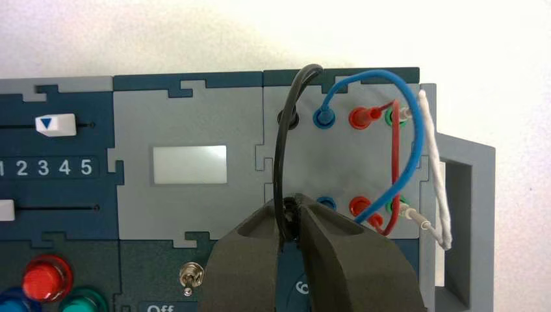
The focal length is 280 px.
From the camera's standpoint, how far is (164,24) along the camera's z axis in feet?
0.877

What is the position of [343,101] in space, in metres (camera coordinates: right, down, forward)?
(0.044, -0.034, 0.177)

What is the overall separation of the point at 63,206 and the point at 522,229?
38.9 centimetres

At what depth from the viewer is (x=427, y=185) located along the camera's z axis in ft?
0.579

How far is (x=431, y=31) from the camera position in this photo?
0.257 m

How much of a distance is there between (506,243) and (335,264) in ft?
0.918

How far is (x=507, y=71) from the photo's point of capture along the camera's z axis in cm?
25.6

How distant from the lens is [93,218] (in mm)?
186

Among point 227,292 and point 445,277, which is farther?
point 445,277

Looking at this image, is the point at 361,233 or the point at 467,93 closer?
the point at 361,233

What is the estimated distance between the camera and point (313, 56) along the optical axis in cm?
26.3

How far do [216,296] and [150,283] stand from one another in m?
0.147

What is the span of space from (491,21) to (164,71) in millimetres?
313

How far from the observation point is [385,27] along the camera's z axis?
25.9cm

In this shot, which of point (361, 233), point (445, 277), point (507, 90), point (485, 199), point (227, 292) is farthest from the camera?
point (507, 90)

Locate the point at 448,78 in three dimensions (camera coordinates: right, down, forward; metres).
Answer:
(0.164, -0.072, 0.258)

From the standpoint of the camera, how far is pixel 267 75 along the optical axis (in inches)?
7.00

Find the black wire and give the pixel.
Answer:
(279,153)
